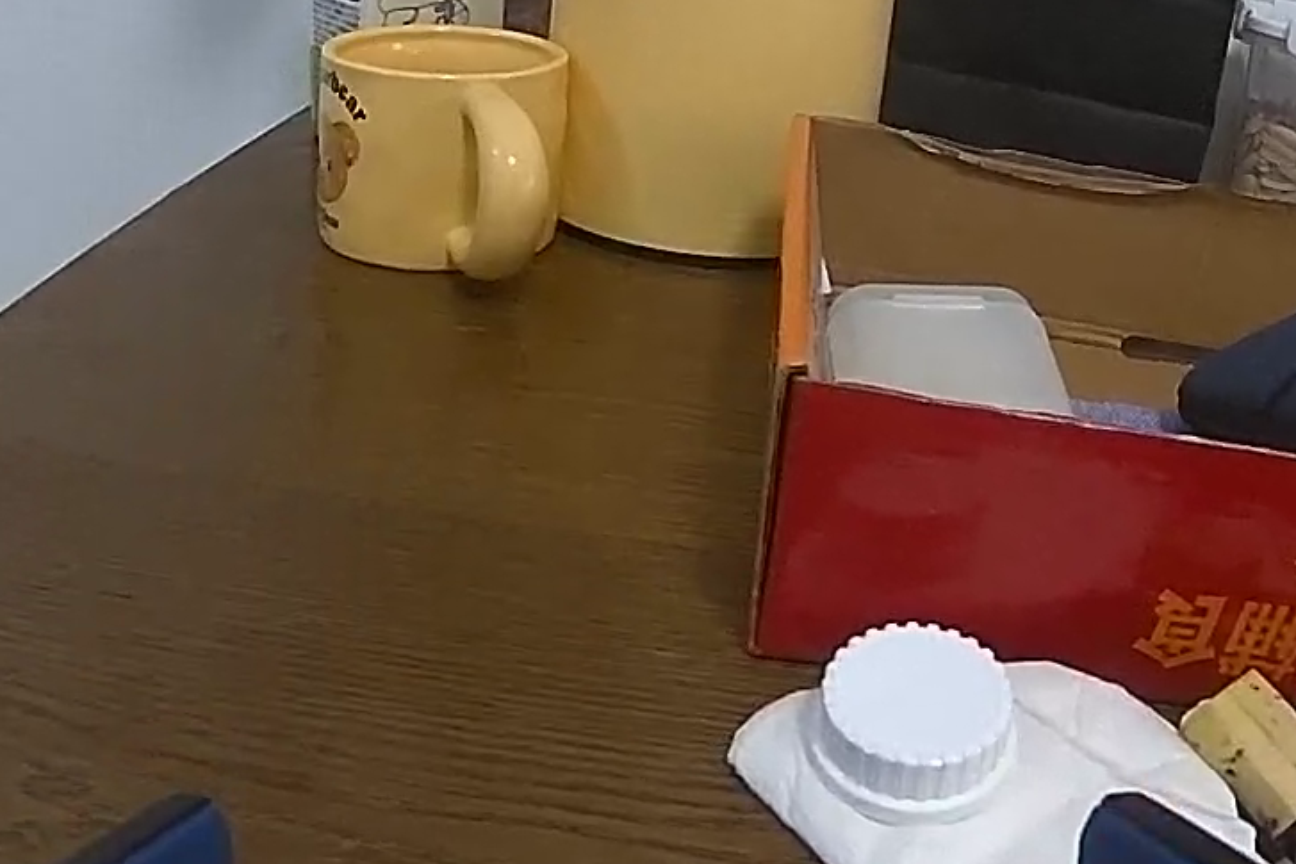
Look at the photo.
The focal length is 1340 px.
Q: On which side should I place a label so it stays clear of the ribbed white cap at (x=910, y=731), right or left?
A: Left
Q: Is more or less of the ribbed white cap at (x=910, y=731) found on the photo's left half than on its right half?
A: Less
